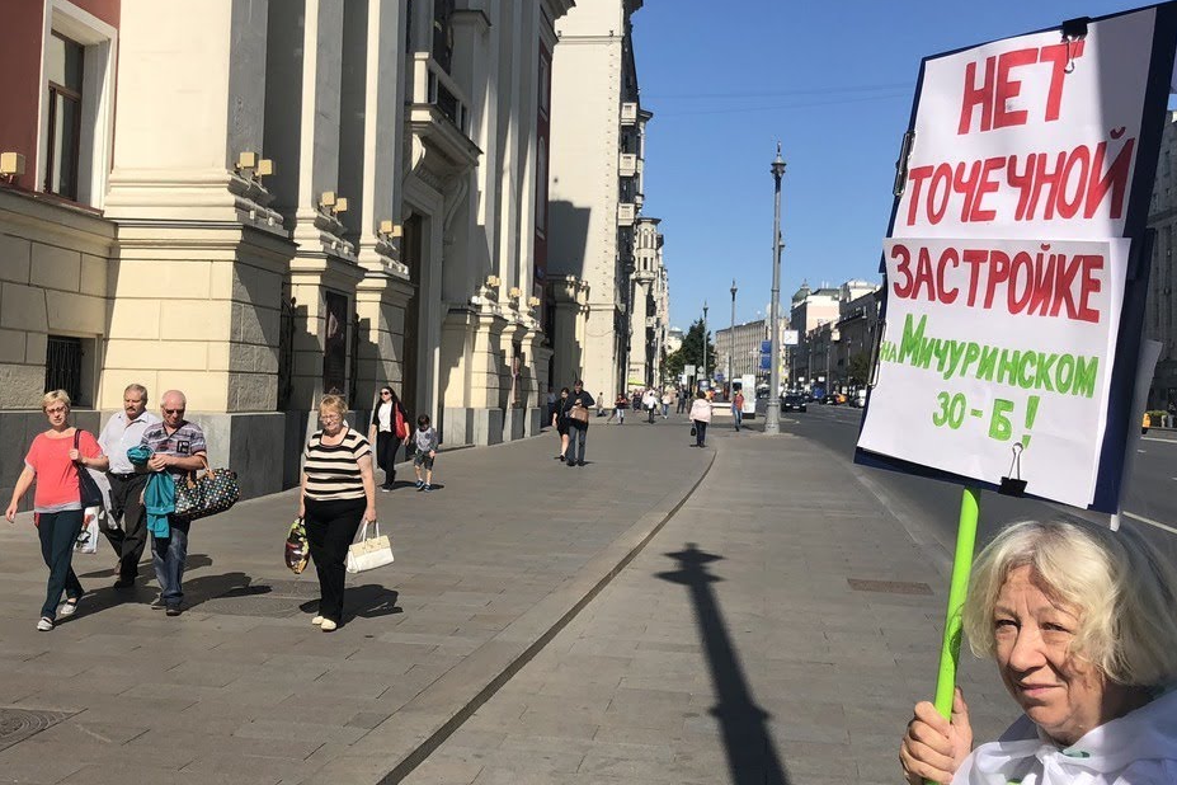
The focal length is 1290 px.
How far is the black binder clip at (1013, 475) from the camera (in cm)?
285.5
